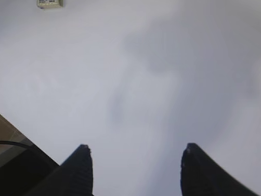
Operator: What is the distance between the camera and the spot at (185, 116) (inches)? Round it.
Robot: approximately 13 inches
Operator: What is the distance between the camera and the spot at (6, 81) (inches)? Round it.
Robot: approximately 15 inches
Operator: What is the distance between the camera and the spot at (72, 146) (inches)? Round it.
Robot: approximately 14 inches
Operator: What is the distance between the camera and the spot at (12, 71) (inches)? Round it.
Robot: approximately 15 inches
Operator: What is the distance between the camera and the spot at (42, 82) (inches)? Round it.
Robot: approximately 14 inches
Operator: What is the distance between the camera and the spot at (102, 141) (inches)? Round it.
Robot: approximately 13 inches
